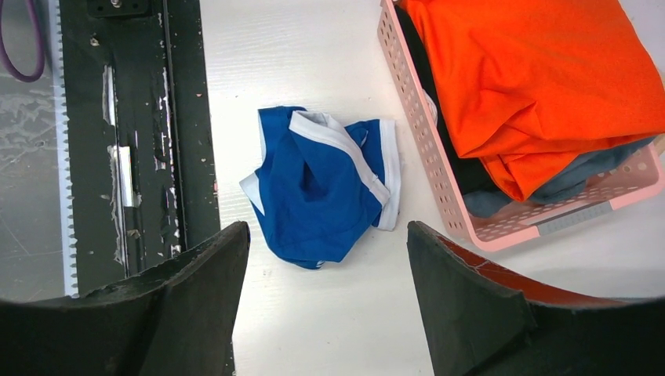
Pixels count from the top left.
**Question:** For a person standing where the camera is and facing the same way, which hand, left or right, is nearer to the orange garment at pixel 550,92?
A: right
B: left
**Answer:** A: right

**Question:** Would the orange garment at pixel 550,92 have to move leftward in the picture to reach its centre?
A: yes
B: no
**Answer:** A: yes

